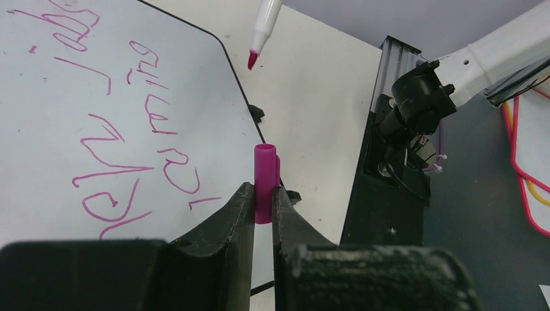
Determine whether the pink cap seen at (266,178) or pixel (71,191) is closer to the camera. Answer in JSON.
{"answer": "pink cap seen at (266,178)"}
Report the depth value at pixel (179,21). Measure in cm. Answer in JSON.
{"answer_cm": 44.3}
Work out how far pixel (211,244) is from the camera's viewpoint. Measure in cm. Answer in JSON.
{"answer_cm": 7.3}
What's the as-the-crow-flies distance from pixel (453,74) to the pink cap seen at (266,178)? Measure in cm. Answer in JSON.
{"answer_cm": 36.9}
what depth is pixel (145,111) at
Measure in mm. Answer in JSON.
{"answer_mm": 297}
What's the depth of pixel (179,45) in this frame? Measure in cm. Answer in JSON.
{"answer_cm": 40.8}
